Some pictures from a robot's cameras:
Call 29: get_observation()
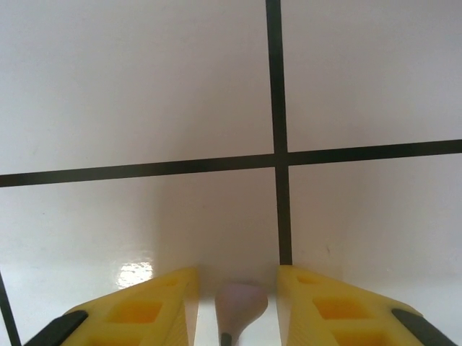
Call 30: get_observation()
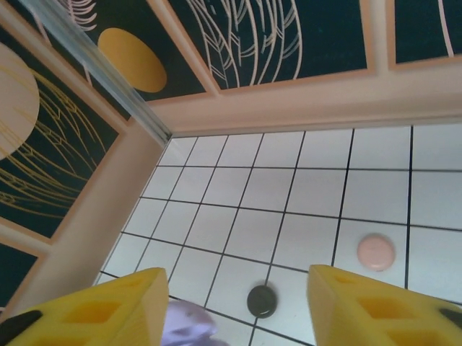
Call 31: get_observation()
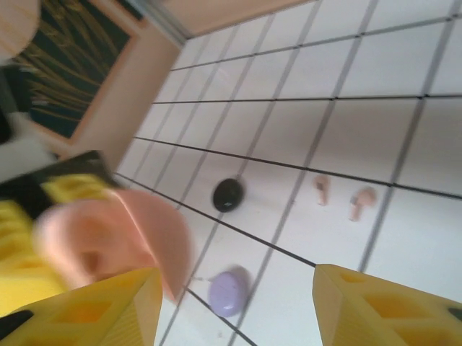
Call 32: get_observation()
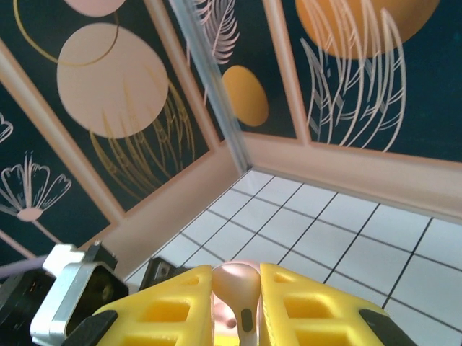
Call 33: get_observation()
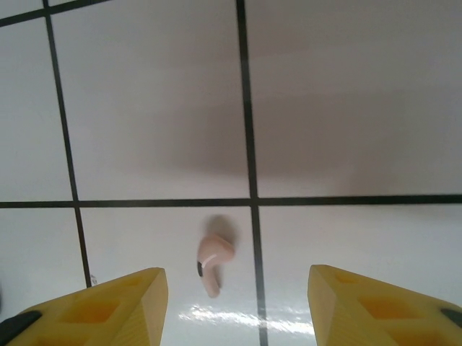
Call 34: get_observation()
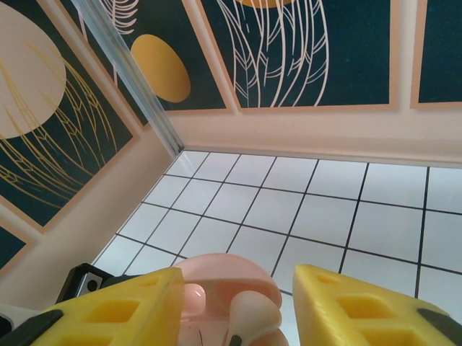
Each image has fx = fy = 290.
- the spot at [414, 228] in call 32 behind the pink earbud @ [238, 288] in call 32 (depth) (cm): 45.6
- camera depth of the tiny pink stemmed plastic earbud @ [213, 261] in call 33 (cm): 13.0
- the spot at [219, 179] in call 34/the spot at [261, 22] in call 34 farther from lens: spot at [219, 179] in call 34
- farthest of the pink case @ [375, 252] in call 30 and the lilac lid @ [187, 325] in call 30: pink case
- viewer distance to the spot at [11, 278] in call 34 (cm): 56.8
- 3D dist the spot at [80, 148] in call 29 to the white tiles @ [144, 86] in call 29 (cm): 2.8
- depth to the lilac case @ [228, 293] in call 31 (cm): 32.4
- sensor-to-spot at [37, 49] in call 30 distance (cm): 59.8
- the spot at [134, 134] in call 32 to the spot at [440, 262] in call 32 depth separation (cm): 24.2
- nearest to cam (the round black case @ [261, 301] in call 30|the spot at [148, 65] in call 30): round black case @ [261, 301] in call 30
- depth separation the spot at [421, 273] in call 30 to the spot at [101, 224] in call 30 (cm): 34.0
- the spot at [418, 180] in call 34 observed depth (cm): 49.8
